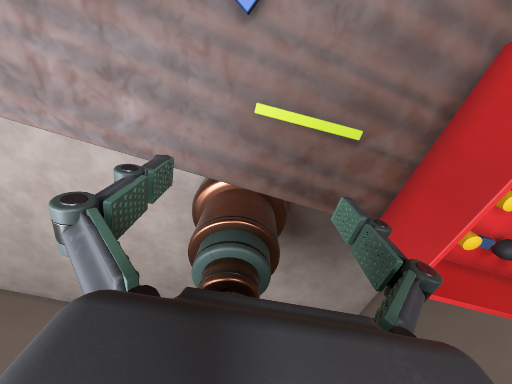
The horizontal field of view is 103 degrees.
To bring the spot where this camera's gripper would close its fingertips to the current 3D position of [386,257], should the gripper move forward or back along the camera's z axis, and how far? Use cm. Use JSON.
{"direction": "back", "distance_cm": 5.6}

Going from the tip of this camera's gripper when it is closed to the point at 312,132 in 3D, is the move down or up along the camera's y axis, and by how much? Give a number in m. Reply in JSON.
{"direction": "up", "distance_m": 0.098}

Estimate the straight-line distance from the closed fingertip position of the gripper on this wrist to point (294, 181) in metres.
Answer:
0.224

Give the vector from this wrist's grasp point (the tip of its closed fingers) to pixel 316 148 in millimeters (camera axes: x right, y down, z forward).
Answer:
(103, -74, 184)

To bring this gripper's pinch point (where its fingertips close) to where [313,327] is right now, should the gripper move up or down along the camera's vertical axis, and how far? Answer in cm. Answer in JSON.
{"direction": "down", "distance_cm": 3.1}

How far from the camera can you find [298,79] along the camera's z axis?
1.007ft

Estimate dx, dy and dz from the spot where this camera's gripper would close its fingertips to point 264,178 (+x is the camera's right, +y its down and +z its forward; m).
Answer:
(0.014, -0.024, 0.209)

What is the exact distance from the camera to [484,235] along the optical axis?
426 millimetres

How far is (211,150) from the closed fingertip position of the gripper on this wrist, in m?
0.214

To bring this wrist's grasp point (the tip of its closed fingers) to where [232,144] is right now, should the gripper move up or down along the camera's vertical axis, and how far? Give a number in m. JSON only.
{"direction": "up", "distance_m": 0.080}

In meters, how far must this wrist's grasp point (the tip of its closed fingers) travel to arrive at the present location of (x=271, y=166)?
0.205

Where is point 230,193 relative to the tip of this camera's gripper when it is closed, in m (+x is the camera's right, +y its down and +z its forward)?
(-0.120, 0.008, 0.779)

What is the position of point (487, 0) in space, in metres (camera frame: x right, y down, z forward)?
(0.300, -0.249, 0.266)

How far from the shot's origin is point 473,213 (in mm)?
265

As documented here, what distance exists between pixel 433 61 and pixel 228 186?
2.649 feet

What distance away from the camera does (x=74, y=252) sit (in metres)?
0.075

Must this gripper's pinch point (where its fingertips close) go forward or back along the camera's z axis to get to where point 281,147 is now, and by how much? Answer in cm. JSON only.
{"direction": "forward", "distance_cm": 18.3}

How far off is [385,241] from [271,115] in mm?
256

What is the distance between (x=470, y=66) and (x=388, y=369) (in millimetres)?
443

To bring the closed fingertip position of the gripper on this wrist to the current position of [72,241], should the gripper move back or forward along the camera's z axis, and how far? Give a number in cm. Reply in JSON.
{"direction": "back", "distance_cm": 9.3}
